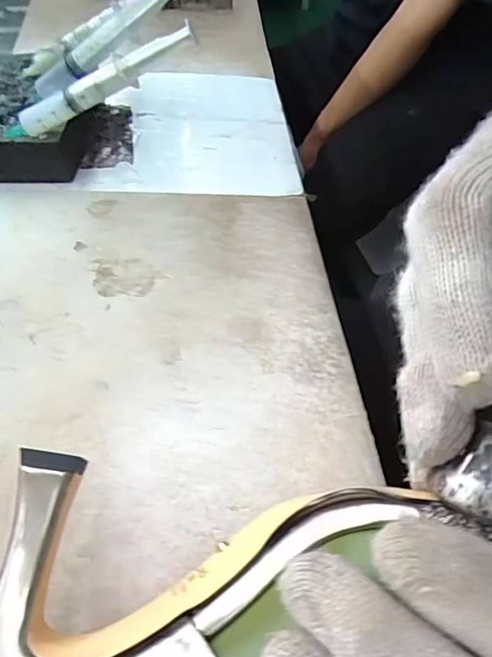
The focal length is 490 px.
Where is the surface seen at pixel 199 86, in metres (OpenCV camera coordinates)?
(-0.042, -0.218, 0.445)

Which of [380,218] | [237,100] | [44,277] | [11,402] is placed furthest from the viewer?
[380,218]

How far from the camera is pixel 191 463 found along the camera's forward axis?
0.234 meters

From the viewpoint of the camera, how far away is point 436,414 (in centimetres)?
13.9

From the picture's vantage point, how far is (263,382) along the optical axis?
0.852 ft

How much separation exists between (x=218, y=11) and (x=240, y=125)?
9.12 inches

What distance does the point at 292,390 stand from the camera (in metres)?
0.257

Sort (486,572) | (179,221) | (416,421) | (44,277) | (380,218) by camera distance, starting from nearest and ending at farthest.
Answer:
(486,572), (416,421), (44,277), (179,221), (380,218)

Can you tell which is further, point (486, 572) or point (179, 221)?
point (179, 221)

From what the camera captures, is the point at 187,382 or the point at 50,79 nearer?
the point at 187,382

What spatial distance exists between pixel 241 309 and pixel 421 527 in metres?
0.179

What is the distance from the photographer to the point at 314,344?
27.6cm

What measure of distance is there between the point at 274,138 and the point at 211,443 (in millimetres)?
266

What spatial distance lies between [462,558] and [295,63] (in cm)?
91.9

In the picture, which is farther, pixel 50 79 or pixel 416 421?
pixel 50 79

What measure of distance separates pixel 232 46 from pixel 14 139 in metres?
0.264

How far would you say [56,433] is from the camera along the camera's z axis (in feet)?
0.784

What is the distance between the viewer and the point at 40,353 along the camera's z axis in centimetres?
26.7

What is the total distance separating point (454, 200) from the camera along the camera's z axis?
133mm

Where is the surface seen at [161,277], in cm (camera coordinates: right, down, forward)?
(-5.2, -3.2, 30.3)

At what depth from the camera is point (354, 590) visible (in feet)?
0.411

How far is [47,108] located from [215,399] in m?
0.220

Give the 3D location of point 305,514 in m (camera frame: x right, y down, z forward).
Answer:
(0.020, 0.061, 0.160)
